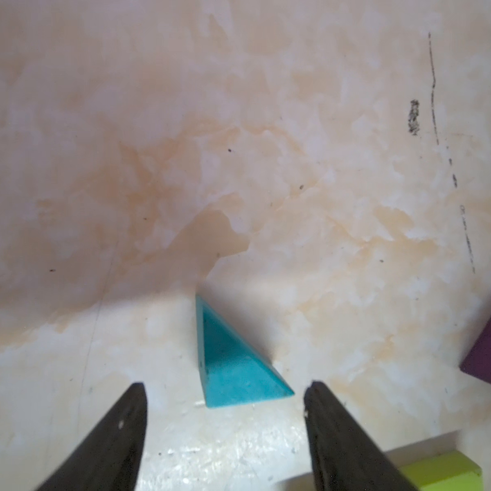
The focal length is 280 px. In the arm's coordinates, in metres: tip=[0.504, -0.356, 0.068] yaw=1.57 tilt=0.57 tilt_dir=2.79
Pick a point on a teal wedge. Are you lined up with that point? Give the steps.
Teal wedge: pixel (236, 365)
Going straight down, the gripper lands at: (215, 374)
Offset right in the image: about 0.010 m
Offset up in the image: about 0.003 m
Image right, in the arm's axes = (cos(yaw), sin(yaw)) = (cos(1.57), sin(1.57)) = (0.001, 1.000)
Image up, in the arm's axes = (-sin(yaw), cos(yaw)) = (-1.000, 0.001)
Move = offset right * image right + offset up * image up = 0.010 * (0.001, 1.000) + 0.003 * (-1.000, 0.001) = (-0.003, 0.010) m
New position = tip + move = (0.504, -0.356) + (-0.003, 0.010) = (0.501, -0.346) m
Length of the move = sqrt((-0.003)^2 + 0.010^2) = 0.010 m
Lined up (within 0.02 m)? 0.010 < 0.02, so yes
